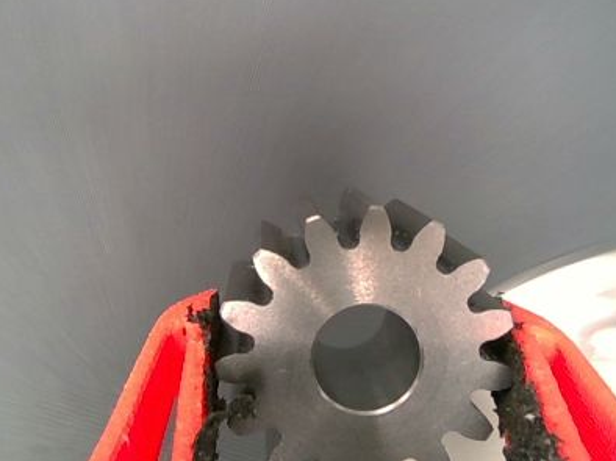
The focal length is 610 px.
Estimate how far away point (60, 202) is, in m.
0.158
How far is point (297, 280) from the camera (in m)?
0.081
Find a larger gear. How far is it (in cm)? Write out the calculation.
Position in the image: (388, 258)
Edges: (307, 219), (416, 459)
Span in pixels = √((416 − 307)² + (459 − 219)²) = 264 px
Physical span ≈ 3.7 cm
Depth = focal length × physical span ÷ span in pixels = 610 × 3.7 ÷ 264 = 8.5 cm
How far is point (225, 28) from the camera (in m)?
0.163
